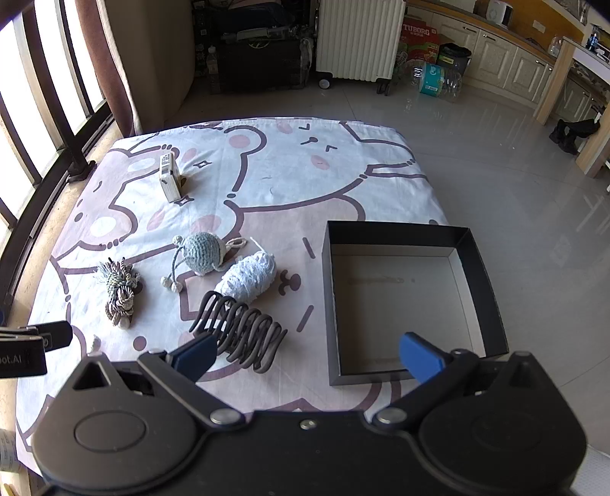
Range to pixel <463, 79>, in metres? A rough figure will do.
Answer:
About 1.36 m
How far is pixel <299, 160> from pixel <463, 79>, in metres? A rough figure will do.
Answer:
About 1.68 m
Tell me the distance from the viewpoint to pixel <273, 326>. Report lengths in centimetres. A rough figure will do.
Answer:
About 28 cm
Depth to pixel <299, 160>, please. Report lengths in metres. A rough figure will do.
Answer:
About 0.50 m
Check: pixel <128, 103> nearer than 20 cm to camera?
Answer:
No
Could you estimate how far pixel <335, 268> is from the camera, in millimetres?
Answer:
About 368 mm
